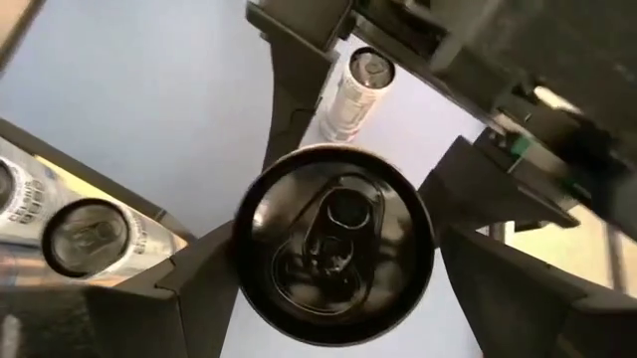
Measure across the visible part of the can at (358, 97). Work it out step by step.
Physical size ≈ 4.7 cm
Opposite edges: (339, 88), (374, 106)
Size in pixels = √((374 − 339)² + (106 − 88)²) = 39 px
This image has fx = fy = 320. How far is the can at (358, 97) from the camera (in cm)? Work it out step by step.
Depth = focal length × physical size ÷ size in pixels = 320 × 4.7 ÷ 39 = 38.6 cm
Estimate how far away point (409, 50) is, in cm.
11.8
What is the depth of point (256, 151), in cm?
46.1
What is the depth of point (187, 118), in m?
0.45
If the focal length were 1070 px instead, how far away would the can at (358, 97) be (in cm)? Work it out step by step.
Depth = focal length × physical size ÷ size in pixels = 1070 × 4.7 ÷ 39 = 128.9 cm
